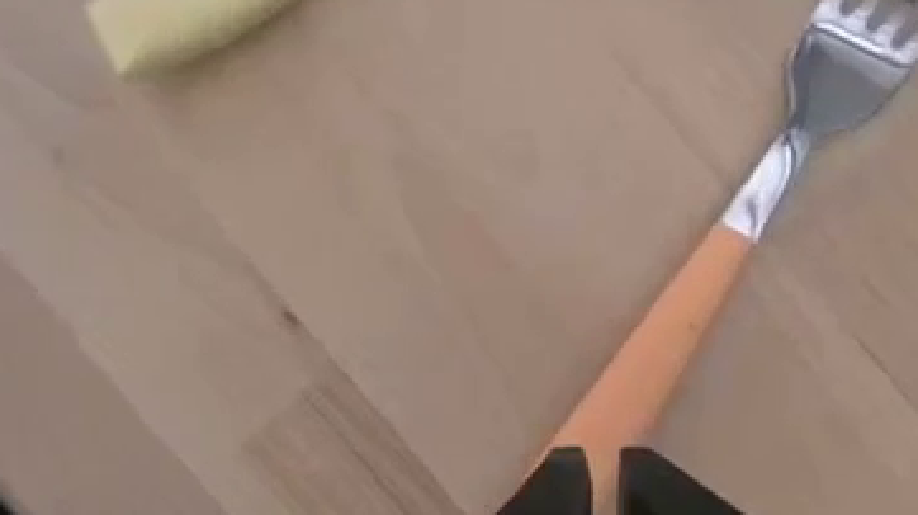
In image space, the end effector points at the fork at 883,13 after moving up.
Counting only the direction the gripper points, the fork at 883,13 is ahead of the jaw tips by 8.7cm.
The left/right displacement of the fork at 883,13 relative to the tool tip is 6.4cm to the right.
